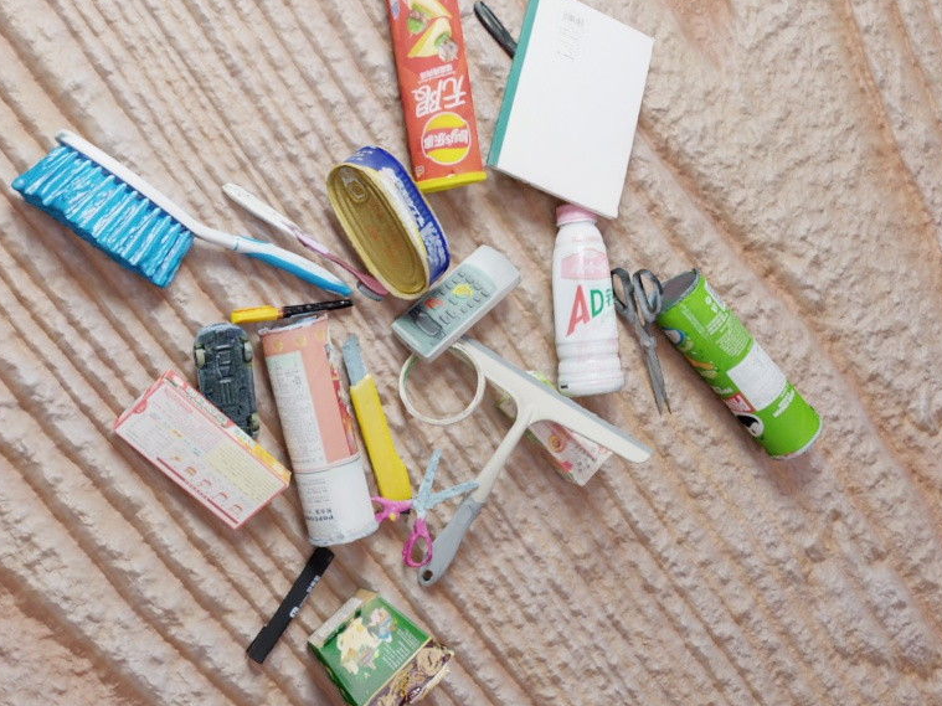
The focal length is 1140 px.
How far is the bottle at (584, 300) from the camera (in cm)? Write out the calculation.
Opposite edges: (576, 205), (587, 396)
Physical size parallel to the image plane ≈ 19.8 cm
Apparent size = √((587 − 576)² + (396 − 205)²) = 191 px
Distance from the camera = focal length × physical size ÷ apparent size = 1140 × 19.8 ÷ 191 = 118.2 cm
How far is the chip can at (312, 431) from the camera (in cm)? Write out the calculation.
Opposite edges: (292, 322), (347, 544)
Physical size parallel to the image plane ≈ 22.1 cm
Apparent size = √((347 − 292)² + (544 − 322)²) = 229 px
Distance from the camera = focal length × physical size ÷ apparent size = 1140 × 22.1 ÷ 229 = 110.0 cm
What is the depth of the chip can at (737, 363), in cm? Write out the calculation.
Opposite edges: (663, 282), (804, 450)
Physical size parallel to the image plane ≈ 23.9 cm
Apparent size = √((804 − 663)² + (450 − 282)²) = 219 px
Distance from the camera = focal length × physical size ÷ apparent size = 1140 × 23.9 ÷ 219 = 124.4 cm
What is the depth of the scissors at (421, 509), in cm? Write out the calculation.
Opposite edges: (439, 449), (411, 567)
Physical size parallel to the image plane ≈ 12.2 cm
Apparent size = √((439 − 411)² + (567 − 449)²) = 121 px
Distance from the camera = focal length × physical size ÷ apparent size = 1140 × 12.2 ÷ 121 = 114.9 cm
